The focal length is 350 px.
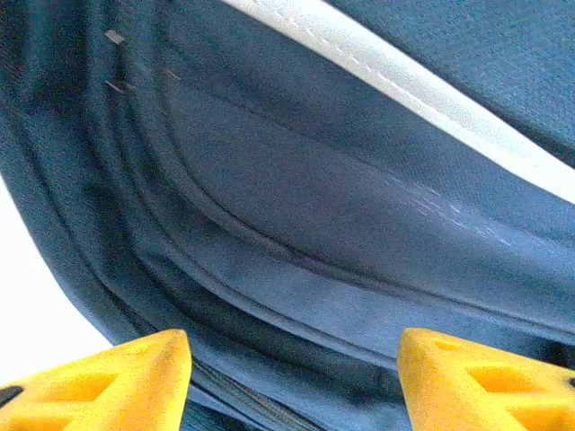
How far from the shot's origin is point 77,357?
158 mm

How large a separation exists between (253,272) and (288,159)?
0.044 metres

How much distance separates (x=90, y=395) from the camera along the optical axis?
71mm

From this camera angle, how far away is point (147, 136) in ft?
0.382

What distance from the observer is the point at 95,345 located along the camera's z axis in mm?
160

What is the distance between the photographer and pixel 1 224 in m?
0.137

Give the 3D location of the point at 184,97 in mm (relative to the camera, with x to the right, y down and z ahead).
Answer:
(-32, -36, 109)

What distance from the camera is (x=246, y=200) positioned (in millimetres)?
118

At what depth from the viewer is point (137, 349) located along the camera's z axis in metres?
0.079

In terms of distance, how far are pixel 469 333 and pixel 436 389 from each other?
0.074m

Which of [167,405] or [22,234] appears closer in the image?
[167,405]

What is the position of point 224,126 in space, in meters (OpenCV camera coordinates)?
(-0.020, -0.027, 0.111)

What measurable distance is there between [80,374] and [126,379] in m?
0.012

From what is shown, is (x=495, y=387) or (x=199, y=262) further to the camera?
(x=199, y=262)

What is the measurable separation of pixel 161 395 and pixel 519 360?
0.243 ft

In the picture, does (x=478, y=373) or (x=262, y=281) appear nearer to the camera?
(x=478, y=373)

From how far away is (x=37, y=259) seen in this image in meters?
0.144
